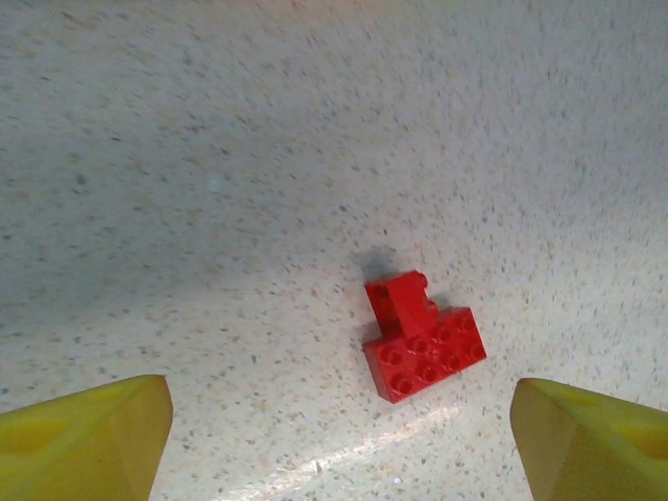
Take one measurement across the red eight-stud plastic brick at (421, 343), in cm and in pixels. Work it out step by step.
Real span ≈ 6.2 cm
Opposite edges: (398, 276), (435, 383)
Span in pixels = √((435 - 398)² + (383 - 276)²) = 113 px
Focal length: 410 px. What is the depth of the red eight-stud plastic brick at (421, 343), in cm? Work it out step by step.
Depth = focal length · real span / span in pixels = 410 · 6.2 / 113 = 22.5 cm
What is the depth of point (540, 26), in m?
0.30
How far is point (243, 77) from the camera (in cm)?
23.0
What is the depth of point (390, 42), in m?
0.26
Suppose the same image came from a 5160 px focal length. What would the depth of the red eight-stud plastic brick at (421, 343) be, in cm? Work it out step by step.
Depth = focal length · real span / span in pixels = 5160 · 6.2 / 113 = 283.1 cm
